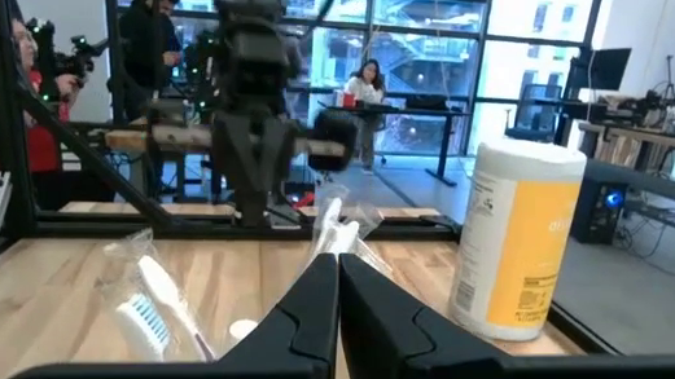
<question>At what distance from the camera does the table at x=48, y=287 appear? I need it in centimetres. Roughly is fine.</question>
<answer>49 cm</answer>
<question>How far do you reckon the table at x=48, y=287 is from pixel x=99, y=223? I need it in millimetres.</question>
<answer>183 mm</answer>
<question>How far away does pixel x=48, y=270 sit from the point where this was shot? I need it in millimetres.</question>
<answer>532 mm</answer>
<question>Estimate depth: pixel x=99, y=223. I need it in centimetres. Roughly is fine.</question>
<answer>66 cm</answer>
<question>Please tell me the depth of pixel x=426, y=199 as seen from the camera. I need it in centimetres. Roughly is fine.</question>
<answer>382 cm</answer>
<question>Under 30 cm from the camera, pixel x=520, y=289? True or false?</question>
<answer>false</answer>
